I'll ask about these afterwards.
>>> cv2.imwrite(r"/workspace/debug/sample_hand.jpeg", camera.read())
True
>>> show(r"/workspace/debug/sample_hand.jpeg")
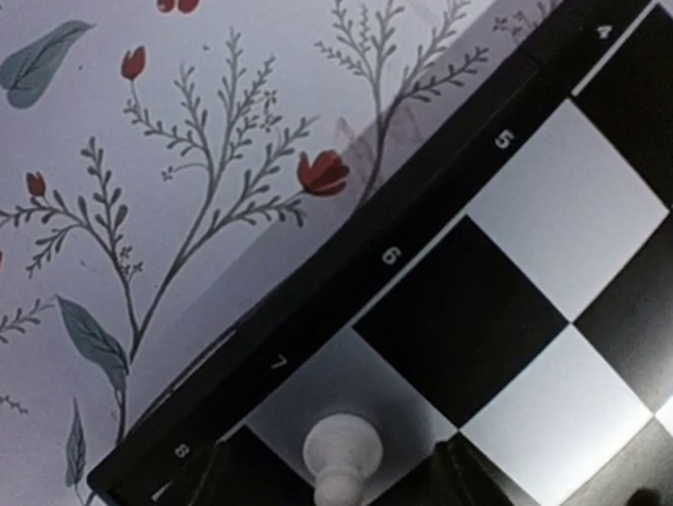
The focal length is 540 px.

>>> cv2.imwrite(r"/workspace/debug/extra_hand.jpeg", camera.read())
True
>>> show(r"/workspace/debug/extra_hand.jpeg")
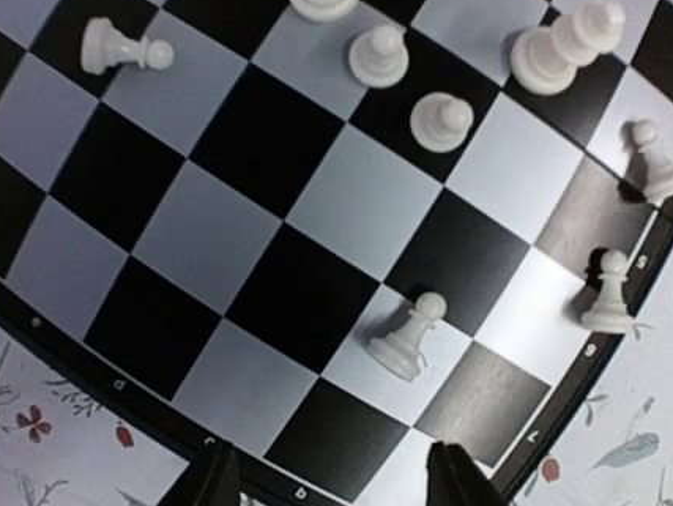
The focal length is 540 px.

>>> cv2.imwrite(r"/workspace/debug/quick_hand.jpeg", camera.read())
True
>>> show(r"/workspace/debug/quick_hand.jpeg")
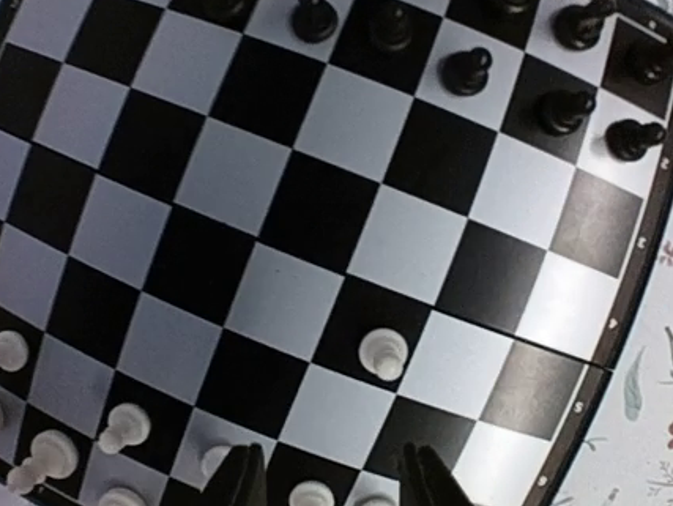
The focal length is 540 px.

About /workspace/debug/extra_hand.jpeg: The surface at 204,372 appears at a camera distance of 148 mm.
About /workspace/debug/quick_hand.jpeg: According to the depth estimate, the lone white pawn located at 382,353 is 171 mm from the camera.
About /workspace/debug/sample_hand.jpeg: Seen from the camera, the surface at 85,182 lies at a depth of 125 mm.
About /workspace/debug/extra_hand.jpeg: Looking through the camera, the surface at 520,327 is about 150 mm away.
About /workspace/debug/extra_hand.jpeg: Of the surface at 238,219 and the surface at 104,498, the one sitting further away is the surface at 104,498.
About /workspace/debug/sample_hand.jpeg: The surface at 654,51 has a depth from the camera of 94 mm.
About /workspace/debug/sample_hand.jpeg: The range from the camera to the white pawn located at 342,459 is 94 mm.
